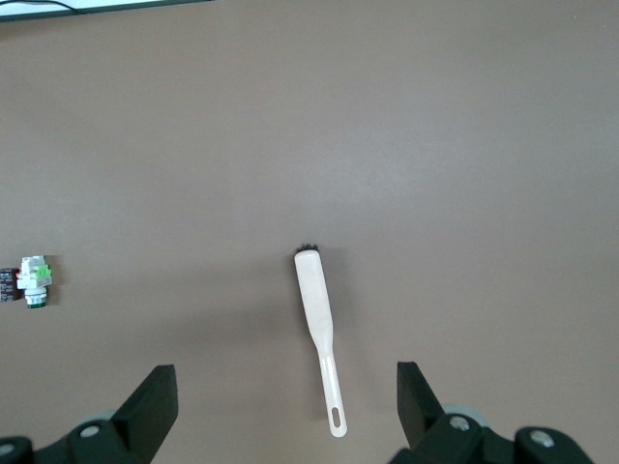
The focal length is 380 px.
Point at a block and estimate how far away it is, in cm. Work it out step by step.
Pixel: (6, 286)
Edge pixels: (11, 268), (11, 301)
Apparent size = 301 − 268 = 33 px
Actual size ≈ 5.5 cm
Distance from the camera = focal length × actual size / apparent size = 380 × 5.5 / 33 = 63.3 cm
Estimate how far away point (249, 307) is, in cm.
61.6
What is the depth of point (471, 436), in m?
0.099
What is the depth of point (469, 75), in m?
0.581
